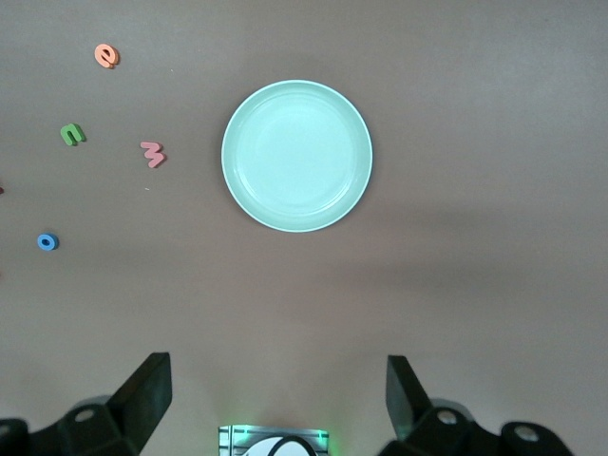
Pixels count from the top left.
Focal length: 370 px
<question>what depth is the green plate at (296, 156) at
[mm]</question>
<answer>501mm</answer>
<question>depth check: pixel (125, 185) beyond pixel (360, 390)?</question>
<answer>Nope</answer>
<question>Distance of pixel (289, 386) from the lens in mm?</question>
<answer>619mm</answer>
<question>What distance is pixel (7, 114) from the camera at in mm?</question>
<answer>486mm</answer>
<question>How far does pixel (234, 408) lie from the point of view of this shot in mm?</question>
<answer>633mm</answer>
<question>Distance of pixel (503, 360) from the lens in mm?</question>
<answer>604mm</answer>
<question>In this picture, how far from the camera is pixel (582, 248) in mm?</question>
<answer>547mm</answer>
